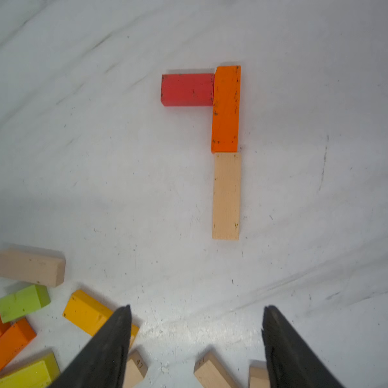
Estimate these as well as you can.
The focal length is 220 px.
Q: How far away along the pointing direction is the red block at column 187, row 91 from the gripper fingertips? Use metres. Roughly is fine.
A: 0.21 metres
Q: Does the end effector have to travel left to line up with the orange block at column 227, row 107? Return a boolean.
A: False
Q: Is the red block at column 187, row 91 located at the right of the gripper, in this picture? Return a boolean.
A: False
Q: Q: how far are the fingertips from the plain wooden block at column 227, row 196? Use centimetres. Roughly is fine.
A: 15 centimetres
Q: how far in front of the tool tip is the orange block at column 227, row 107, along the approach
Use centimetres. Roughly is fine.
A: 19 centimetres
